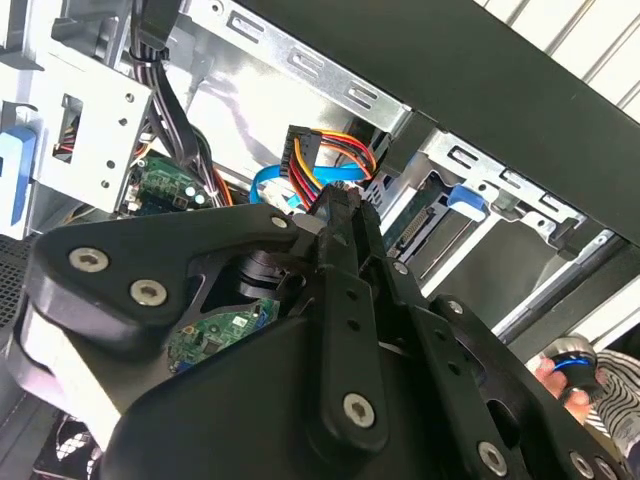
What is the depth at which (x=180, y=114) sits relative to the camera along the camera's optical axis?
0.19 meters

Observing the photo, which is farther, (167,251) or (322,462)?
(167,251)

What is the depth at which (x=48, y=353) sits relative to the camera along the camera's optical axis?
0.232 feet

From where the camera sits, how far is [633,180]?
0.15 meters

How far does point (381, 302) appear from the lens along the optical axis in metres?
0.12

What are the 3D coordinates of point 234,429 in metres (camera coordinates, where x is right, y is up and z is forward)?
(-0.013, -0.030, 0.061)

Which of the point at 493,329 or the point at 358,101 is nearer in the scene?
the point at 358,101

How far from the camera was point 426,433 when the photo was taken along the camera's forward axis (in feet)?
0.25

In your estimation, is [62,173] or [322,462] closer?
[322,462]

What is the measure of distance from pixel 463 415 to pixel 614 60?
13.44 inches

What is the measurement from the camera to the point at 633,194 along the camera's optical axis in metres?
0.15

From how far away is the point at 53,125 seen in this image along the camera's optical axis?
0.15 m

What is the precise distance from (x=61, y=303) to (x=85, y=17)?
13.1 cm

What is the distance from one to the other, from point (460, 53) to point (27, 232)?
20.2 centimetres

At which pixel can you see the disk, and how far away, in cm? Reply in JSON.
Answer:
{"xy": [437, 228], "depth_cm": 18.9}

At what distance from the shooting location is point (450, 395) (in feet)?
0.26

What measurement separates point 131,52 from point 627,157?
0.20 metres

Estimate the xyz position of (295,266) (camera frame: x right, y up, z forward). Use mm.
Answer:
(-7, -9, 115)
